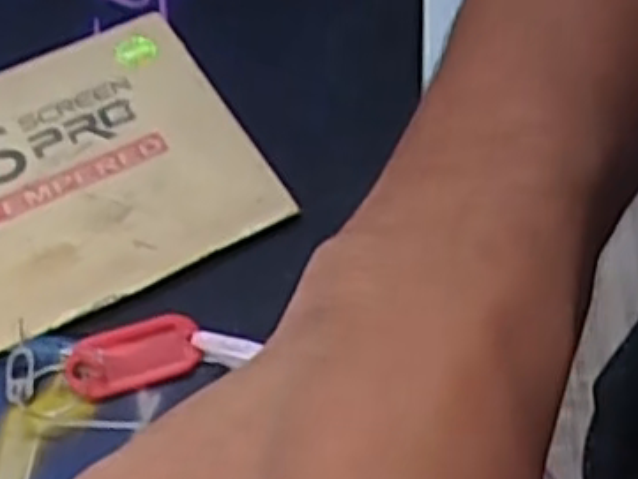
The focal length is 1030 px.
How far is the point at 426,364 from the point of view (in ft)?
0.626

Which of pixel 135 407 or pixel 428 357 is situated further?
pixel 135 407

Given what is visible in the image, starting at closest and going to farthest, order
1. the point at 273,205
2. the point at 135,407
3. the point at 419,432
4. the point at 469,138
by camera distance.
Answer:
the point at 419,432, the point at 469,138, the point at 135,407, the point at 273,205

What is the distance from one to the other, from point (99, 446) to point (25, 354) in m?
0.042

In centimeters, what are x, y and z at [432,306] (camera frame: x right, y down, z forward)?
(2.2, 1.3, 20.0)

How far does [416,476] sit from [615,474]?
1.142ft

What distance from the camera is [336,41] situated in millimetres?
470

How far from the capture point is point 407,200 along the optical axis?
22.3 centimetres

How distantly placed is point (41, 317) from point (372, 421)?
0.215m

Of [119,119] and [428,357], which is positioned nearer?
[428,357]

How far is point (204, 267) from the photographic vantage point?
0.375m

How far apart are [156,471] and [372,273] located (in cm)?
5.8

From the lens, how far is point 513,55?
253mm

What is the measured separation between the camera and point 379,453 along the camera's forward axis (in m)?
0.177

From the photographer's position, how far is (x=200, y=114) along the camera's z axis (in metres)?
0.413

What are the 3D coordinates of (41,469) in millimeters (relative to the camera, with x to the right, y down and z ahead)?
(-91, 75, 337)

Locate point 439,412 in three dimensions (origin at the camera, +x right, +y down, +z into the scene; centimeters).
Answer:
(2.1, 3.1, 18.5)

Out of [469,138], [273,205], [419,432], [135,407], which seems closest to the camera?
[419,432]

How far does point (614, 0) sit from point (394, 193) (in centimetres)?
8.3

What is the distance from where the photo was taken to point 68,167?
40.5 cm

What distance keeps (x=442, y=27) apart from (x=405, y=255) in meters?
0.308

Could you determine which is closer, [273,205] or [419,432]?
[419,432]

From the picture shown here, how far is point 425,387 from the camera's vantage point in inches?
7.40
